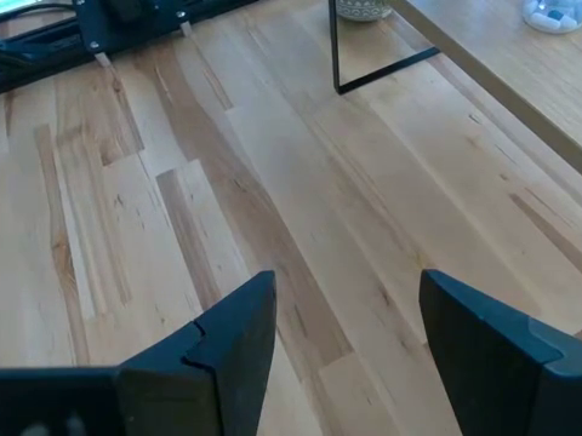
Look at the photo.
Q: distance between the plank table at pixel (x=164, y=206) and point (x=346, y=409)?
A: 0.230 metres.
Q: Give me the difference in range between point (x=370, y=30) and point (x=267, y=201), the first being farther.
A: 0.107 metres.
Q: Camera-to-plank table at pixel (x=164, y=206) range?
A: 0.364 metres.
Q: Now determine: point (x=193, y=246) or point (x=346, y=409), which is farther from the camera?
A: Point (x=193, y=246).
